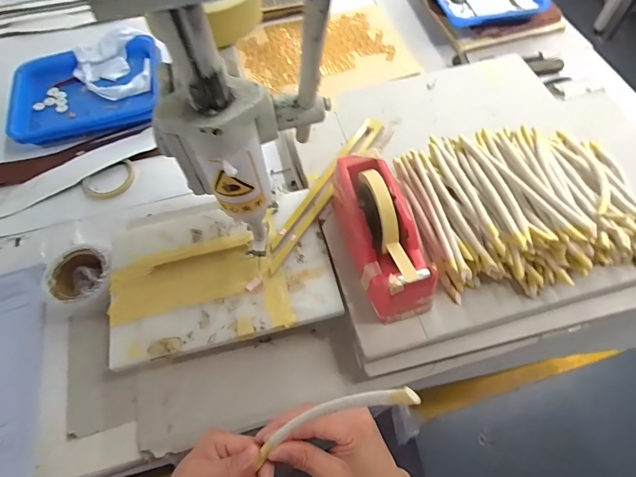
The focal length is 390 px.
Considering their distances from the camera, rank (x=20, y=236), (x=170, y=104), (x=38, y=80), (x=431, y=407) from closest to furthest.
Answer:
(x=170, y=104), (x=20, y=236), (x=38, y=80), (x=431, y=407)

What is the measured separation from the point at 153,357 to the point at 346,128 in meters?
0.44

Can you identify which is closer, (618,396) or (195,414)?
(195,414)

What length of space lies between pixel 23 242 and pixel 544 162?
2.534 feet

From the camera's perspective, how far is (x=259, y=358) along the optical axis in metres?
0.53

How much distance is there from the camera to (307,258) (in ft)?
1.75

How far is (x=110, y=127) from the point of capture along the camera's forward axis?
71.6 cm

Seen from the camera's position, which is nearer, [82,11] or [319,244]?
[319,244]

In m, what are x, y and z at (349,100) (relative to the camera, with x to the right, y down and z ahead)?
(0.054, -0.239, 0.672)

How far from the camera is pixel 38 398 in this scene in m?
0.51

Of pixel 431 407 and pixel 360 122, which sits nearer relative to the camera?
pixel 360 122

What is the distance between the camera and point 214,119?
297 millimetres

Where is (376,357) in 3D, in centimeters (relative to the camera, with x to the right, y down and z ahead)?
(7.1, 14.4, 47.1)

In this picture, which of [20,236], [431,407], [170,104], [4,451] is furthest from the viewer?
[431,407]

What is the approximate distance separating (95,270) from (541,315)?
619mm

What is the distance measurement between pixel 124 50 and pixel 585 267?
87.1 centimetres

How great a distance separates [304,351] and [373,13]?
2.448 feet

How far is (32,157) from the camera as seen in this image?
2.262 feet

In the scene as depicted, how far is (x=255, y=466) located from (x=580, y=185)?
1.581 feet

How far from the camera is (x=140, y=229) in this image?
573mm

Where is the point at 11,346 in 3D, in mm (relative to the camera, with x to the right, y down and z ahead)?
(-424, 149, 539)

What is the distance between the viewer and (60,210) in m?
0.64

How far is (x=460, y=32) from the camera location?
2.597 ft
